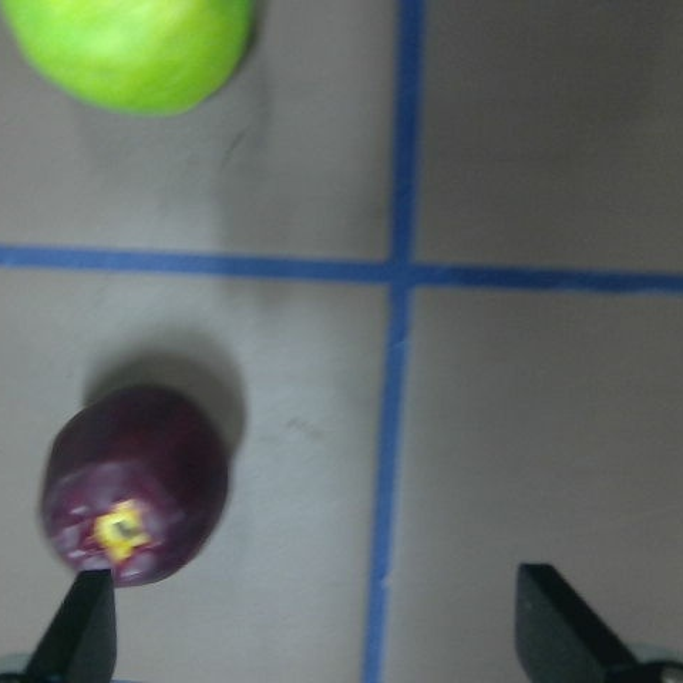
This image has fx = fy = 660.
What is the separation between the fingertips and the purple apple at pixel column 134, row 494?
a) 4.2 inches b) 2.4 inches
a
